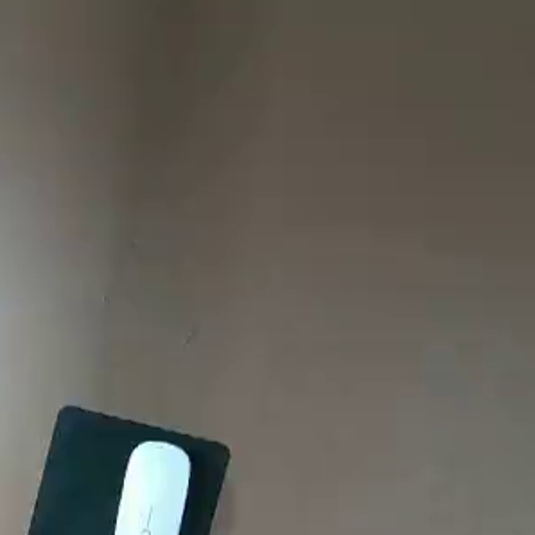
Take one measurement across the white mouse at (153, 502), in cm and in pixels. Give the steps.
Physical span ≈ 5.9 cm
Edge pixels: (120, 496), (184, 508)
Apparent span = √((184 − 120)² + (508 − 496)²) = 65 px
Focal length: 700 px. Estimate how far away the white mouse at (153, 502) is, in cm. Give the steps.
Depth = focal length × physical span ÷ apparent span = 700 × 5.9 ÷ 65 = 63.5 cm
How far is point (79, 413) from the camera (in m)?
0.642
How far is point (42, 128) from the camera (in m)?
0.627
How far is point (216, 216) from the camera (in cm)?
63.9
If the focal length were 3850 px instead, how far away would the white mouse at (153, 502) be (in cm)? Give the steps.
Depth = focal length × physical span ÷ apparent span = 3850 × 5.9 ÷ 65 = 349.5 cm
